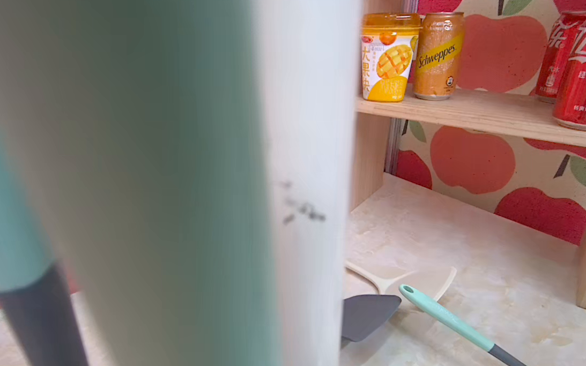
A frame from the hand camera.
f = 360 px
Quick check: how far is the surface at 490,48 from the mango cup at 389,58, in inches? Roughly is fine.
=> 12
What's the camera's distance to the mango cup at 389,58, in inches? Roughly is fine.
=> 21
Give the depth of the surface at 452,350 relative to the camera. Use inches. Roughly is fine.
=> 16
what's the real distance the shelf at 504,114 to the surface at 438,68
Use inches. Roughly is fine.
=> 4
